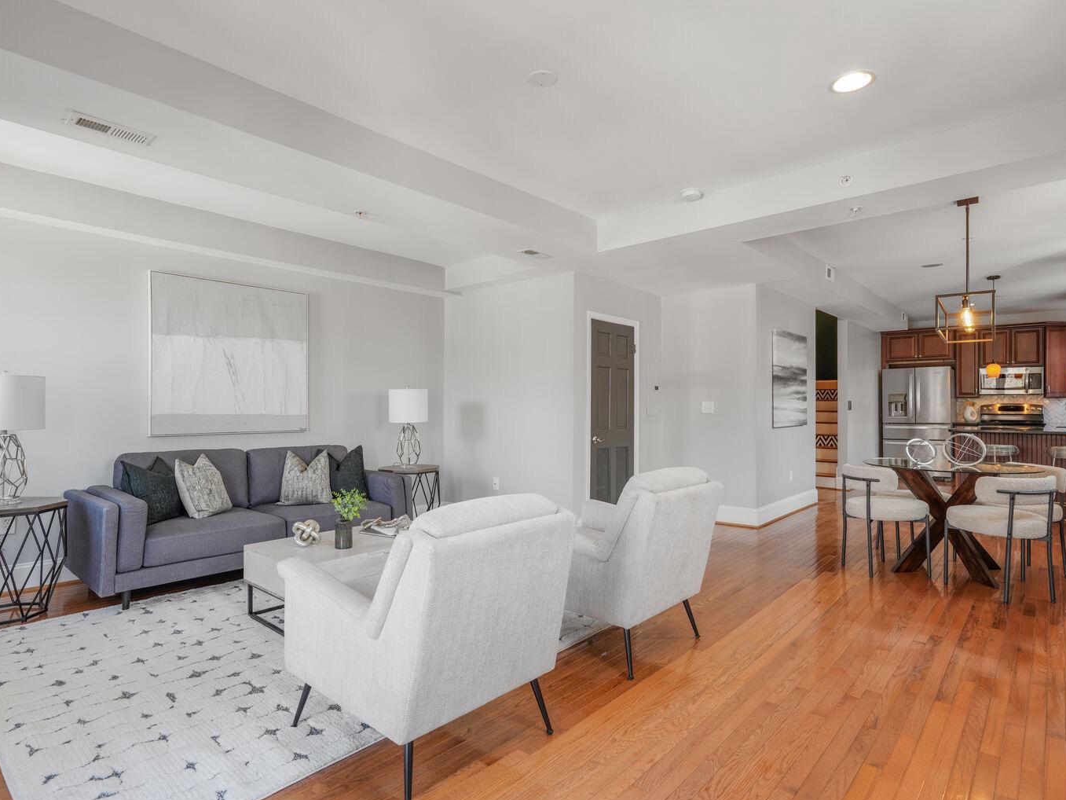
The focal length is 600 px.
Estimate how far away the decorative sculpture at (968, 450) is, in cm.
438.2
